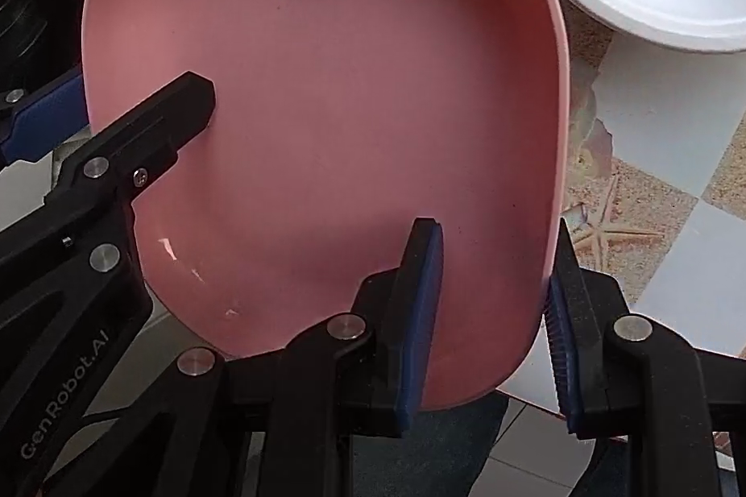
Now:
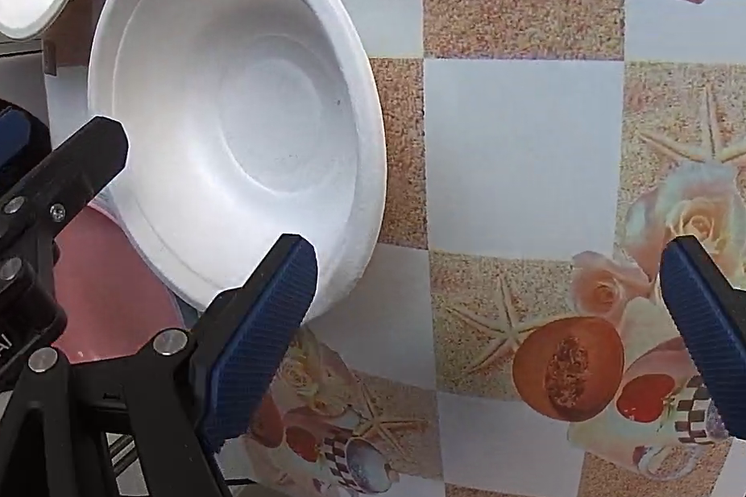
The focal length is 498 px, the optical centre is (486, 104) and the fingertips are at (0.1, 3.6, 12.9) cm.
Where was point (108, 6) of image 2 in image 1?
out of view
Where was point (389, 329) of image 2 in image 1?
[698, 116]
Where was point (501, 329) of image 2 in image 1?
out of view
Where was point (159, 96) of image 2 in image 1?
out of view
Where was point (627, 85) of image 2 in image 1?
out of view
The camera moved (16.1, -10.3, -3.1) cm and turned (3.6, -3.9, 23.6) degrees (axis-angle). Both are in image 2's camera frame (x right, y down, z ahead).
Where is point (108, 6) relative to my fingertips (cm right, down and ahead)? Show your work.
Same point in image 1: out of view, so can't triangulate
Depth by eye ~ 15.0 cm
Right of the camera ~ -14.7 cm
Down from the camera ~ -3.8 cm
From the fingertips = (right, down, depth) - fingertips = (-14.7, -3.8, 15.0) - (0.1, 3.6, 12.9) = (-14.8, -7.4, 2.1) cm
Between the fingers? no
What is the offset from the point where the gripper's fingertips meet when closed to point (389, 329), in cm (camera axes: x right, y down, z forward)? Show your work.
Same point in image 1: (698, 116)
Lens distortion: too large to triangulate
Depth by eye ~ 18.8 cm
Right of the camera ~ -4.0 cm
Down from the camera ~ 9.3 cm
From the fingertips = (right, down, depth) - fingertips = (-4.0, 9.3, 18.8) - (0.1, 3.6, 12.9) = (-4.1, 5.7, 5.9) cm
Between the fingers? no
